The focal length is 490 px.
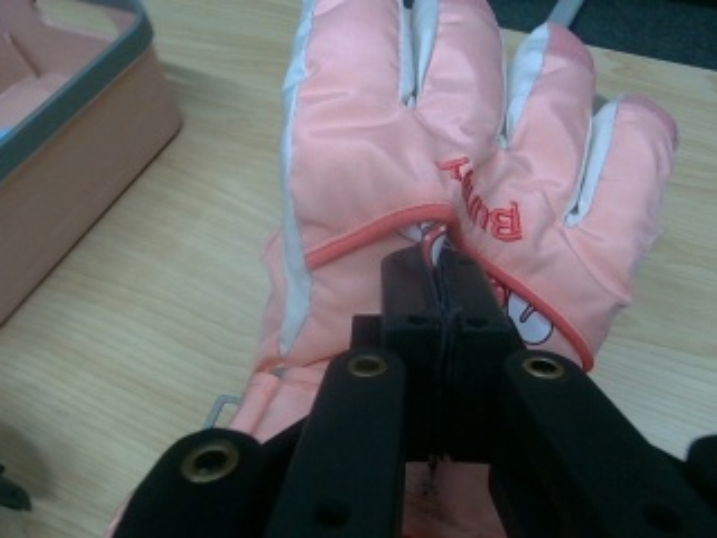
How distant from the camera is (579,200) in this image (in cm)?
13.7

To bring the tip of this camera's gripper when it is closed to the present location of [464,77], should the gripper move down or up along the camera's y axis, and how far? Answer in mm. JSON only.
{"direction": "up", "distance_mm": 62}

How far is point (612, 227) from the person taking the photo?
129 millimetres

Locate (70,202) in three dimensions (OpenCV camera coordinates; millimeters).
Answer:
(-180, -42, 311)

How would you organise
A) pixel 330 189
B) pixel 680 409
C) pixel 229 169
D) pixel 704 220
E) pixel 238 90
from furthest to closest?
1. pixel 238 90
2. pixel 229 169
3. pixel 704 220
4. pixel 680 409
5. pixel 330 189

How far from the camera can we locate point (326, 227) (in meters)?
0.13

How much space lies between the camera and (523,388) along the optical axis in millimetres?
66

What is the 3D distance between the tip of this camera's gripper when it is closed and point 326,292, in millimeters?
26

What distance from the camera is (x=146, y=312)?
0.30 metres

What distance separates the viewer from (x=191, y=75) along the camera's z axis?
1.383 feet

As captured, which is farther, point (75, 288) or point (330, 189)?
point (75, 288)

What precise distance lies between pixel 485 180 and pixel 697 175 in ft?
0.89

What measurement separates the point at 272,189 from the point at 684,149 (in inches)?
11.53

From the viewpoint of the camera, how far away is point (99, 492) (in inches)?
9.67

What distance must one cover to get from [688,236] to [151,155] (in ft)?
1.21

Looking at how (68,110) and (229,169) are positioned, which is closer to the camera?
(68,110)

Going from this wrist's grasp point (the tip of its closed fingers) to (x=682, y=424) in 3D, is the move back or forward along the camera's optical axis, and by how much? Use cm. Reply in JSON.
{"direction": "forward", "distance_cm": 12.5}

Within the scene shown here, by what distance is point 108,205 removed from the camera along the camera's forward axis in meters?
0.34

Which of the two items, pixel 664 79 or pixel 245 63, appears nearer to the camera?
pixel 664 79

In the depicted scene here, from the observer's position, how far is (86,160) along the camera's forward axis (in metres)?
0.31

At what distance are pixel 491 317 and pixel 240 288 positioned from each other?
0.794 feet

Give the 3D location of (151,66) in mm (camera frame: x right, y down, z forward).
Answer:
(-138, -136, 329)

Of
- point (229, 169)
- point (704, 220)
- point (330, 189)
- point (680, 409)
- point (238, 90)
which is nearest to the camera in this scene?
point (330, 189)

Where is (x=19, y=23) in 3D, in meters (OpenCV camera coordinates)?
(-0.270, -0.196, 0.397)

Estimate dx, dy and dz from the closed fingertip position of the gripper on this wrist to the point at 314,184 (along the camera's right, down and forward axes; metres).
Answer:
(-0.024, -0.028, 0.012)

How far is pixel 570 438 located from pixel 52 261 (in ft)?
1.11

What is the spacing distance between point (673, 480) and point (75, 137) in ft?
1.09
